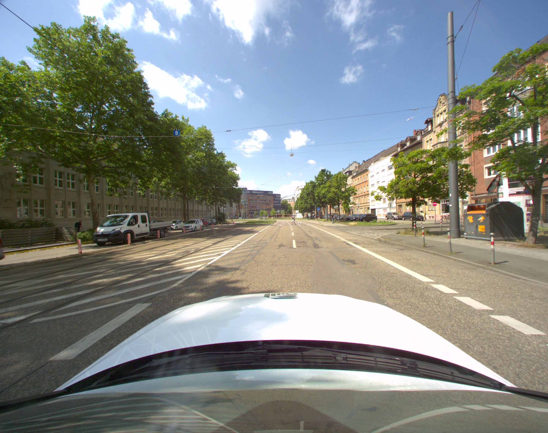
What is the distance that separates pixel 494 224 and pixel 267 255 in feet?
33.9

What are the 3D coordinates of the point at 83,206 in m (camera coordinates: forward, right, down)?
(26.78, -25.37, -1.19)

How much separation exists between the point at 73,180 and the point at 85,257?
25.0 m

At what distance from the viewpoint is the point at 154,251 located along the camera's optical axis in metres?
10.4

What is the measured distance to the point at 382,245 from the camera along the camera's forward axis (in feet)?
35.2

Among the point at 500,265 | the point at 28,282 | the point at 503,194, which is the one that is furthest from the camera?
the point at 503,194

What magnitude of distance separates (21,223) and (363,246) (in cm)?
3147

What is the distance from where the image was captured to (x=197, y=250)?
10057 millimetres

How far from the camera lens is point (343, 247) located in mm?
10158

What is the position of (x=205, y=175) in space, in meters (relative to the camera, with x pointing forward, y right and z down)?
(30.28, -10.70, -5.79)

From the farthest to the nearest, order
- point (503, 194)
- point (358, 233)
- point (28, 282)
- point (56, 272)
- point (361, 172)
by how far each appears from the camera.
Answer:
1. point (361, 172)
2. point (358, 233)
3. point (503, 194)
4. point (56, 272)
5. point (28, 282)

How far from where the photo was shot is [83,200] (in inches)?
1057

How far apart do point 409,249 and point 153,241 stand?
16055mm

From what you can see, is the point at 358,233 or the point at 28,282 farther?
the point at 358,233

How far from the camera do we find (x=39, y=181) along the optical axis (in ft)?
73.8

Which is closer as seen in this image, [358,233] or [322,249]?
[322,249]

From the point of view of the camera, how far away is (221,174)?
1468 inches

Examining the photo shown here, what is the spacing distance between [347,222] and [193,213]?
143 ft

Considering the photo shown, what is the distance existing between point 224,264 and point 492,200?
12.5 meters

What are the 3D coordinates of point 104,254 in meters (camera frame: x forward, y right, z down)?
(10.05, -8.50, 1.87)

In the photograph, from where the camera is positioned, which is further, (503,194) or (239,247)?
(503,194)

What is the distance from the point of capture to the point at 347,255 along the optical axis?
26.9ft

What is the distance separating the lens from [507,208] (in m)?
9.28
